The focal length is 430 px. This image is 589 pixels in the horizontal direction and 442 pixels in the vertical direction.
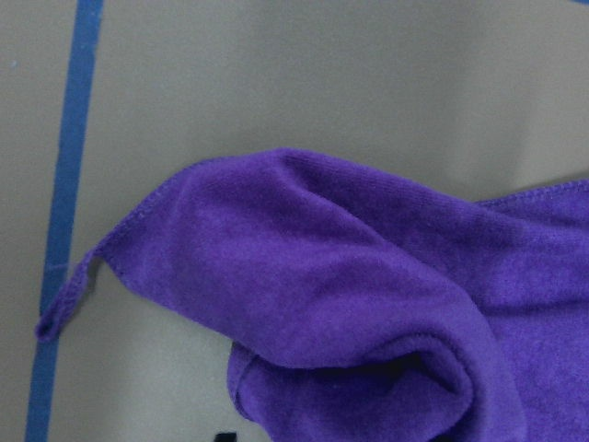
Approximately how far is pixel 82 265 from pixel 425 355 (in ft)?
0.452

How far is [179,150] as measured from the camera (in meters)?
0.179

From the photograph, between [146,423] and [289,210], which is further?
[146,423]

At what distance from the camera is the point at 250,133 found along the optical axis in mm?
180

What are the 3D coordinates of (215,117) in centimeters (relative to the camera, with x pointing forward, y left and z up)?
(17.8, 3.3, 4.3)

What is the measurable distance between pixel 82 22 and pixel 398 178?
140 millimetres

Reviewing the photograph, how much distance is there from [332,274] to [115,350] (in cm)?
10.6

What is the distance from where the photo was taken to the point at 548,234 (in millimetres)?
184

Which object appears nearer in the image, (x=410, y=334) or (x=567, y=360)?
(x=410, y=334)

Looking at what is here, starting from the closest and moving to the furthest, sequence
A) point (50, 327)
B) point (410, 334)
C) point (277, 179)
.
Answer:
point (410, 334)
point (277, 179)
point (50, 327)

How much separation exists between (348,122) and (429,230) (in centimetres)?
5.8

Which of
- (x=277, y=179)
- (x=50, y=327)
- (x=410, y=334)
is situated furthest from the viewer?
(x=50, y=327)

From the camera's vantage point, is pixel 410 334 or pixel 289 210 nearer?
pixel 410 334

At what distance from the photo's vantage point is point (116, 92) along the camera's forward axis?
173mm

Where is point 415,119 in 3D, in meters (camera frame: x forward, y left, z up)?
(0.184, -0.052, 0.044)

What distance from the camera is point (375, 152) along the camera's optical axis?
0.186 metres

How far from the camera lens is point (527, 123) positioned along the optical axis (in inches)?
7.43

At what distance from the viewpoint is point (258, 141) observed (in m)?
0.181

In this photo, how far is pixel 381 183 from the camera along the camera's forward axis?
17.2 centimetres

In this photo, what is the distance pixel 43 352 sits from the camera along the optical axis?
0.188 m

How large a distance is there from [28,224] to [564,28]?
244 millimetres

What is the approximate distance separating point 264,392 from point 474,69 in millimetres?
163

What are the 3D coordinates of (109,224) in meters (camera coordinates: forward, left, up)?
(0.182, 0.079, -0.002)
